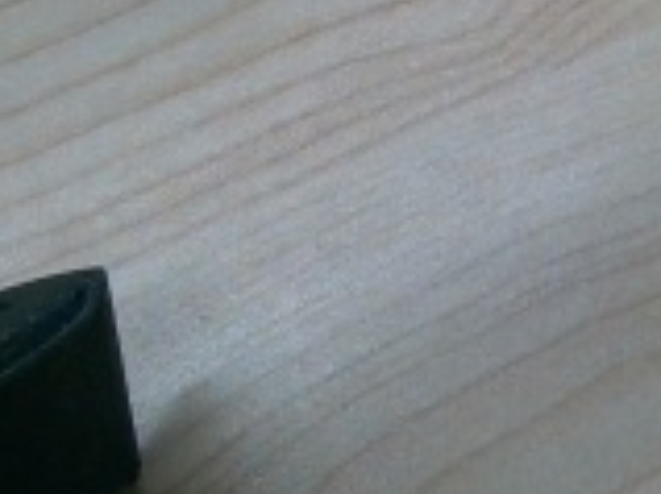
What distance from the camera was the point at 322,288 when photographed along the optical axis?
107 mm

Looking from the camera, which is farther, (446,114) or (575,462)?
(446,114)

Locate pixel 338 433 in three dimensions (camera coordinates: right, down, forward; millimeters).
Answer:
(1, 20, 98)

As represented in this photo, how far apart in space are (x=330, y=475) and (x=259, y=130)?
45mm

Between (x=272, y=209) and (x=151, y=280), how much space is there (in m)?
0.02

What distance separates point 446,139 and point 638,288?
0.03m

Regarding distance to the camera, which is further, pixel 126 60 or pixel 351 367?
pixel 126 60

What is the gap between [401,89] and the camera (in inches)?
4.62

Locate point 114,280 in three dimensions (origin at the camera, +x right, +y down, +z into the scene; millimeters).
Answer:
(-24, 4, 112)

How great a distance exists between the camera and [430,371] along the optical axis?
0.327ft

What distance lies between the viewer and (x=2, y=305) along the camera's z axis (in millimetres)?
85

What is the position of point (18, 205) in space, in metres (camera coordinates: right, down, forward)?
(-0.036, -0.005, 0.118)

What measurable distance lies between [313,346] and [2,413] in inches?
1.52

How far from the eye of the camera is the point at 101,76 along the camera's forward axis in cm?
12.5

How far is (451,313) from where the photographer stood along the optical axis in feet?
0.34

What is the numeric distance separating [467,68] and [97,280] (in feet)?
0.18

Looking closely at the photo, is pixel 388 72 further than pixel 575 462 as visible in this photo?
Yes

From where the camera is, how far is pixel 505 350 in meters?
0.10

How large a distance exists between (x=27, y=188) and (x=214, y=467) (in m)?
0.04

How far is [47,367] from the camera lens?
0.255ft

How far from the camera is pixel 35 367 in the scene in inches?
3.00
